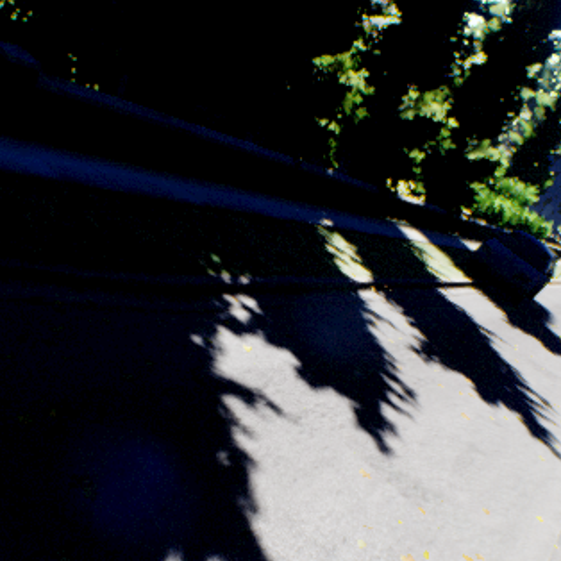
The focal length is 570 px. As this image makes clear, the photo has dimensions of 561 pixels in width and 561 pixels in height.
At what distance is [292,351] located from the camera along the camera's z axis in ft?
20.7

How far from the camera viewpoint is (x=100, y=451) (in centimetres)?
339

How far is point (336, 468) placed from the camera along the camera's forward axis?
15.1 feet

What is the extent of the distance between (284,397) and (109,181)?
4256 millimetres

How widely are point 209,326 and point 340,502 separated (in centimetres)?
238

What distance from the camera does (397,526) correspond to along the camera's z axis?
430cm

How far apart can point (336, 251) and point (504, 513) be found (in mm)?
6454

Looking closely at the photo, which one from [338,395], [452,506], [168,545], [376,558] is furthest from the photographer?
[338,395]

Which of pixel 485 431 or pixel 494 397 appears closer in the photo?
pixel 485 431

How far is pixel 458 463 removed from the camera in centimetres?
587

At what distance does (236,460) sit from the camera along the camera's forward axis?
4.02m

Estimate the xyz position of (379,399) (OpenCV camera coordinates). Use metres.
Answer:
(1.10, 1.38, 6.34)

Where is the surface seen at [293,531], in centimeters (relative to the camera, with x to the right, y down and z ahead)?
(9, 171, 363)

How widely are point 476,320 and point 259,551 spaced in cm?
1030

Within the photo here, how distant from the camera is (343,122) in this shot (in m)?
18.0

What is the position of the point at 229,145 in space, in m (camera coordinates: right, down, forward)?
(-0.96, -2.29, 11.02)

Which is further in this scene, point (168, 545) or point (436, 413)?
point (436, 413)

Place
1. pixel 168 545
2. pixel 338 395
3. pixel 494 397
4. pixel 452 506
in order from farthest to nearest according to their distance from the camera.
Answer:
pixel 494 397, pixel 338 395, pixel 452 506, pixel 168 545

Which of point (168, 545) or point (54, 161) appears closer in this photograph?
point (168, 545)

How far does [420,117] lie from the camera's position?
16874 millimetres

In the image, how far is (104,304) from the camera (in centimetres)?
507

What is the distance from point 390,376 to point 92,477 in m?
4.70

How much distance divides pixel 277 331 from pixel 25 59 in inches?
175
